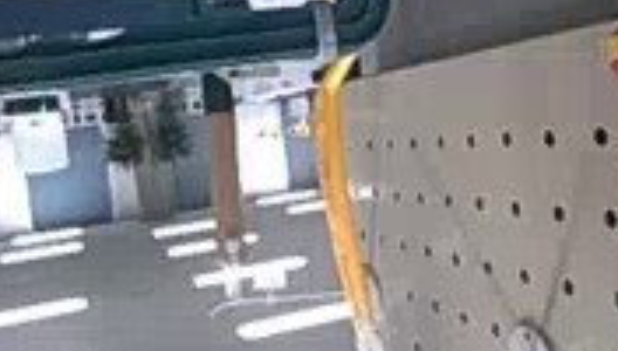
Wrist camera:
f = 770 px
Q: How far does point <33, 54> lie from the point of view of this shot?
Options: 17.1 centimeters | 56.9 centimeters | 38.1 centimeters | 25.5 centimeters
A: 17.1 centimeters
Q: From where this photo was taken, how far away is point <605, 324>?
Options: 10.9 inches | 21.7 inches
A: 10.9 inches
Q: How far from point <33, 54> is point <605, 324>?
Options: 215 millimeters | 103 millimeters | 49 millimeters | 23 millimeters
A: 215 millimeters
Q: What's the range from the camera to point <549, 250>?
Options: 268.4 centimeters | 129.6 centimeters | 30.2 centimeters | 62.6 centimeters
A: 30.2 centimeters
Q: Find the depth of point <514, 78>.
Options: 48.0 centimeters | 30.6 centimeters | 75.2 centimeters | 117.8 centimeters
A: 30.6 centimeters
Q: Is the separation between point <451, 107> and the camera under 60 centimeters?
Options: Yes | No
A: Yes
